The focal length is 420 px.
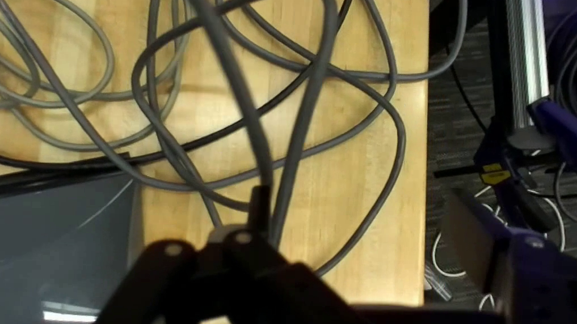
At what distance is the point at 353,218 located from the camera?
1.048ft

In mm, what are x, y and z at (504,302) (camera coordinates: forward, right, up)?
(94, 49, -32)

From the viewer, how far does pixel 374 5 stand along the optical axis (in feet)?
1.092

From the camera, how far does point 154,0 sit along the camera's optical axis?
0.996ft

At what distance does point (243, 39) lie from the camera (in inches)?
12.44

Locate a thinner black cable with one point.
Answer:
[231,127]

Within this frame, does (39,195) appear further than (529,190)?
No

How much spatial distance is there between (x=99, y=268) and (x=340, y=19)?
0.834ft

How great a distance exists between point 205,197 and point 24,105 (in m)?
0.142

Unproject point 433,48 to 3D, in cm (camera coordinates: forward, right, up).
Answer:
(92.9, 32.1, 25.2)

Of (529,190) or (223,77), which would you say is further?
(529,190)

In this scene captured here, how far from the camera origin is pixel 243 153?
0.312 metres

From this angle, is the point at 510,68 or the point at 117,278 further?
the point at 510,68

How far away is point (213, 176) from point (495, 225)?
0.704 feet

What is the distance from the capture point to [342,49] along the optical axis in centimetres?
33.4

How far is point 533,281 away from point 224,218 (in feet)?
0.772

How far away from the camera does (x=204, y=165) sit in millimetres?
308

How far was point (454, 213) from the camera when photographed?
0.512ft
